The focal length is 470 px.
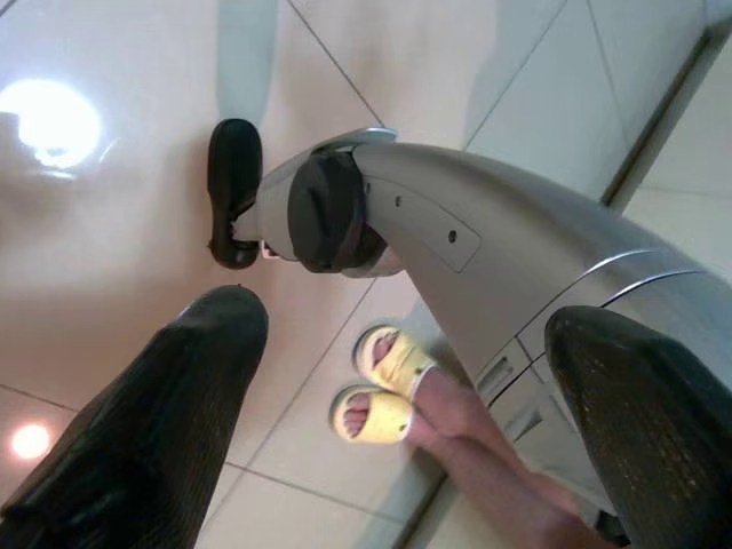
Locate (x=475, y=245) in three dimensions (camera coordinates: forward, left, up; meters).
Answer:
(0.196, -0.044, 0.013)

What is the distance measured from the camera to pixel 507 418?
0.171 m

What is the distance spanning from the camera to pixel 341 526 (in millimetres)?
915

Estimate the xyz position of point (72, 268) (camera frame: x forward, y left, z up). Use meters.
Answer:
(0.540, 0.345, 0.011)

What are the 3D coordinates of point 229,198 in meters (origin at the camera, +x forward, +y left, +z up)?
(0.581, 0.175, 0.098)

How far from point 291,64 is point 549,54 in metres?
0.521

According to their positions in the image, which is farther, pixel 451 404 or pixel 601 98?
pixel 601 98

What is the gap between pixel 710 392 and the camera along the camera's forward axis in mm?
65

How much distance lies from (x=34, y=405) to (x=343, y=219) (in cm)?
51.2

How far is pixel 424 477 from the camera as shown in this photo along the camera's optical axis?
100.9 cm

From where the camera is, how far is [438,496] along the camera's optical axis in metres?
0.977

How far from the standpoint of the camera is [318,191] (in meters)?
0.290

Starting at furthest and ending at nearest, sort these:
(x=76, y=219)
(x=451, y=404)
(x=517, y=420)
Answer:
(x=451, y=404) > (x=76, y=219) > (x=517, y=420)

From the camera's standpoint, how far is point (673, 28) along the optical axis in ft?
3.426

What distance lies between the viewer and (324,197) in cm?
28.7

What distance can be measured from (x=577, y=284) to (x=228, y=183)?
49.9cm

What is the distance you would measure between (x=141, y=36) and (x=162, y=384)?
0.561m

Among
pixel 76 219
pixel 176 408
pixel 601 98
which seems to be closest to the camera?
pixel 176 408

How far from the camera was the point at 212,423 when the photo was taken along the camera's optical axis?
74 millimetres

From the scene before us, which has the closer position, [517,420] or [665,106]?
[517,420]

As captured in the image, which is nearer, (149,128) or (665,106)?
(149,128)

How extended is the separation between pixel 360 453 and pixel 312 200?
27.66 inches

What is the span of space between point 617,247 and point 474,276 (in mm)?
55
